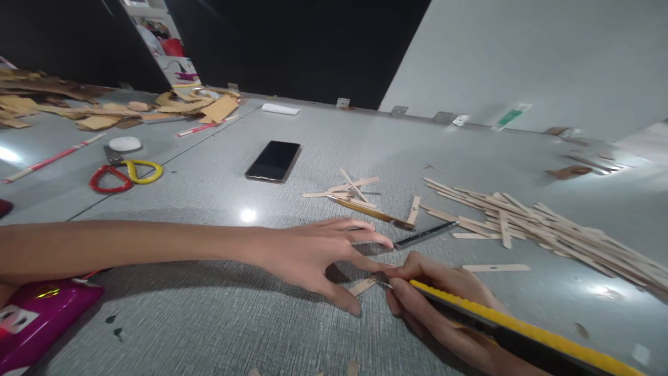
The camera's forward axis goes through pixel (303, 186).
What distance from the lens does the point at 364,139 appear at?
481 mm

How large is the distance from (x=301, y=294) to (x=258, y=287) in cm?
5.0

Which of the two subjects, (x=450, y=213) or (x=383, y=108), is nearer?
(x=450, y=213)

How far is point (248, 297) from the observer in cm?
18.4

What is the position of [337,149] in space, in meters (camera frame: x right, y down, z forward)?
(0.085, -0.124, 0.428)

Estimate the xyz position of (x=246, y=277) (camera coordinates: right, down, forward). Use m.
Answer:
(-0.067, 0.141, 0.198)

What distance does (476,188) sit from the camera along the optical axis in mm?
343

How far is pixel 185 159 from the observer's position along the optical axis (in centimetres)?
36.0

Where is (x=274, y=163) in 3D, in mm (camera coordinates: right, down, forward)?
(-60, -62, 347)

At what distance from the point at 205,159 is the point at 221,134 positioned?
0.451 feet

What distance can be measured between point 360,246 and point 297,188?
159 mm

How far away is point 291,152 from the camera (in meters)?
0.38

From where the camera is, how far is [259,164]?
343 mm

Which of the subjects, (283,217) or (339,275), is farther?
(283,217)

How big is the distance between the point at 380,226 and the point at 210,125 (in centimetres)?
53.7

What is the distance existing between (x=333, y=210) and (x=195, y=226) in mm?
194

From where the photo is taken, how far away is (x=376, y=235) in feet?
0.70

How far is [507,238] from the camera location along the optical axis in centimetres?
25.8

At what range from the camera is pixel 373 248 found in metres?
0.23

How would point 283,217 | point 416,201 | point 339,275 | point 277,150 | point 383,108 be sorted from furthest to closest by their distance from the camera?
point 383,108
point 277,150
point 416,201
point 283,217
point 339,275

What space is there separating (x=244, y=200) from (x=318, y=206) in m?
0.12

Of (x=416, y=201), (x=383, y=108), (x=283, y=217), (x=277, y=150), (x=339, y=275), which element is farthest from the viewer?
(x=383, y=108)

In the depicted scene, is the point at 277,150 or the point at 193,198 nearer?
the point at 193,198
